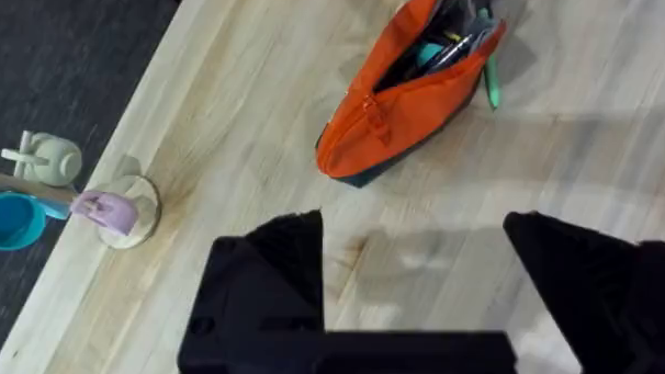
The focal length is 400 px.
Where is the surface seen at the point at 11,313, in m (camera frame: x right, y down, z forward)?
(-1.408, 0.553, 1.714)

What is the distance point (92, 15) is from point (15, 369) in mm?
1907

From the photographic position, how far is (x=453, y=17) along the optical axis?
1.416 ft

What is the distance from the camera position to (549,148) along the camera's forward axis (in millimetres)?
410

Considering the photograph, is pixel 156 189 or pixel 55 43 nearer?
pixel 156 189

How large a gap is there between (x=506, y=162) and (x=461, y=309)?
0.517 feet

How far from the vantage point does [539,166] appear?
40.9 cm

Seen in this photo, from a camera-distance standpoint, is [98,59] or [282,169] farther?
[98,59]

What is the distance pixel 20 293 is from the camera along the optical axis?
1.722 metres

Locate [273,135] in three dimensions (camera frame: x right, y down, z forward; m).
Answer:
(-0.074, -0.065, 0.502)

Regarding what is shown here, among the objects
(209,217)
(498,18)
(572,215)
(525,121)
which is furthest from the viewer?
(209,217)

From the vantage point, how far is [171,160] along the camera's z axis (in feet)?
1.768

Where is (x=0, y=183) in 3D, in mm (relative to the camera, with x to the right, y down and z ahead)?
(-322, -3, 380)

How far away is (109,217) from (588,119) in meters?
0.521

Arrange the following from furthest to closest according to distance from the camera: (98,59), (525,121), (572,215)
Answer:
(98,59) > (525,121) > (572,215)

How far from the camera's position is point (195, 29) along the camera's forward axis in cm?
57.2

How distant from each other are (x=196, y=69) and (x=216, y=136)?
109 mm

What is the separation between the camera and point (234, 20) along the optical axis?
21.86 inches

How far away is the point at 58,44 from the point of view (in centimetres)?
195.4

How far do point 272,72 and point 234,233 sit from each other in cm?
21.2

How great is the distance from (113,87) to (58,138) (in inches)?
62.60

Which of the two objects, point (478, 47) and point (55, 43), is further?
point (55, 43)

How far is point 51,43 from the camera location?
77.70 inches
